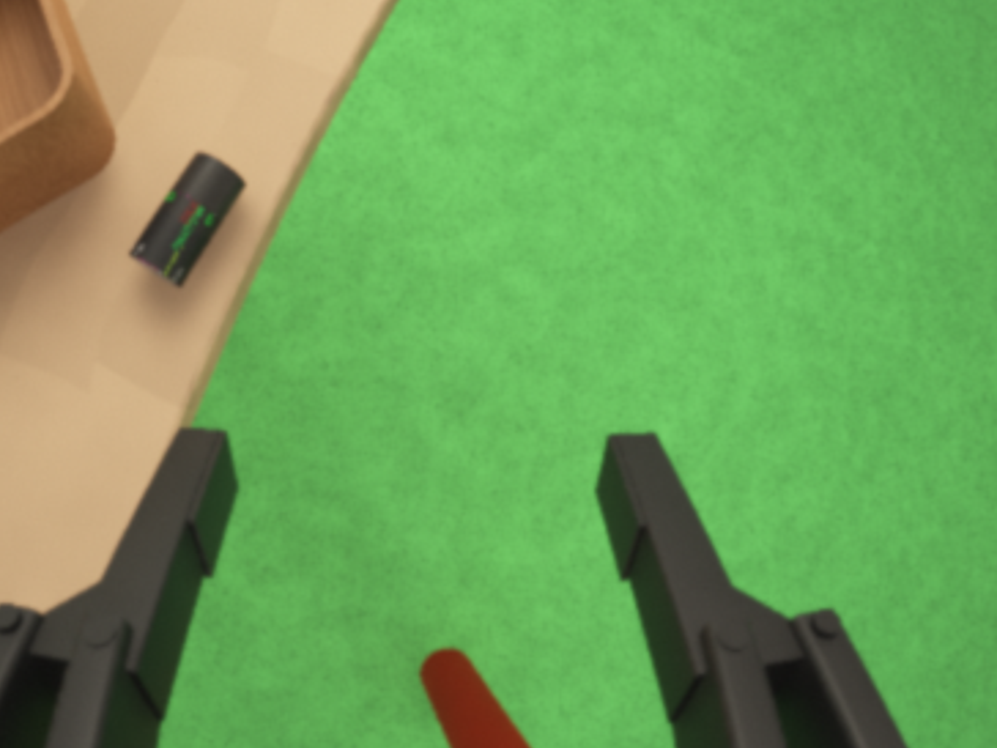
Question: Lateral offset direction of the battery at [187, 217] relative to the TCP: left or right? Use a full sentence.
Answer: Horizontally, the battery at [187, 217] is offset from the gripper to the left.

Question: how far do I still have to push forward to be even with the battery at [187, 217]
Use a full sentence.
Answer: The battery at [187, 217] lies ahead of the gripper tips, along the gripper axis, by 14 cm.

